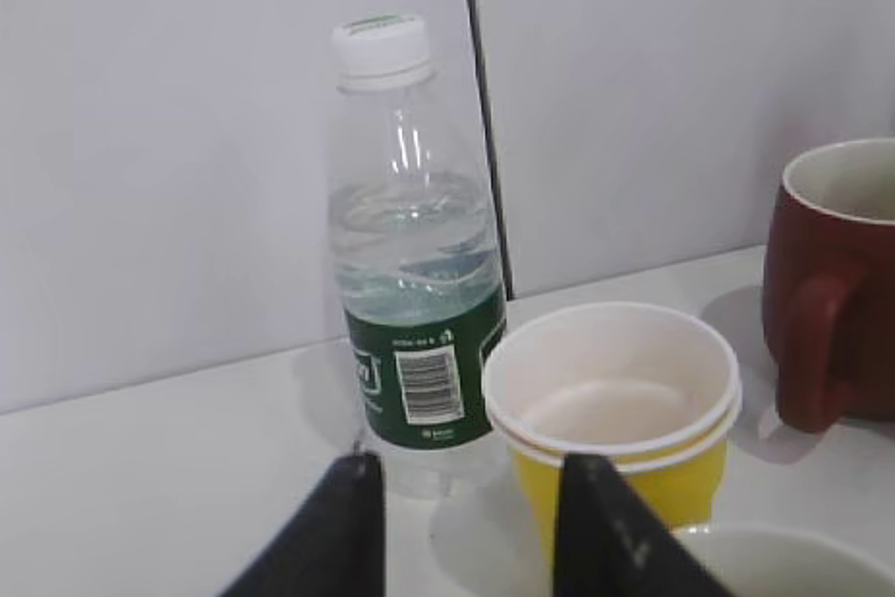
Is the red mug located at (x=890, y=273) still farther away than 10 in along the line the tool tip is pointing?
no
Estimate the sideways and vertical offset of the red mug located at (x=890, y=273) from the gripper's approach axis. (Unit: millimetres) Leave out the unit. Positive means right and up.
147, -42
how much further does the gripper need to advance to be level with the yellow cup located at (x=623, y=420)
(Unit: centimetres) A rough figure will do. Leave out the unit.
16
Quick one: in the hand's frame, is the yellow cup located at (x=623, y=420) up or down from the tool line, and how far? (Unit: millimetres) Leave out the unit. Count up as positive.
-74
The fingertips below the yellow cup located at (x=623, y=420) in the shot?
yes
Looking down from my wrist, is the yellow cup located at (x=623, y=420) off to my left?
no
